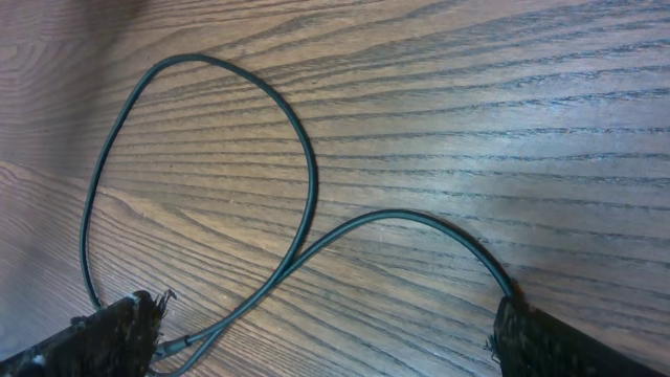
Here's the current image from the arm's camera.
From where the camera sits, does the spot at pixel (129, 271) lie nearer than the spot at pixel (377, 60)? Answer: No.
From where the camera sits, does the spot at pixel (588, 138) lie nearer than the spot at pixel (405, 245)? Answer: Yes.
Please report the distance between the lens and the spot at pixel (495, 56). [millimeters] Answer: 136 mm.
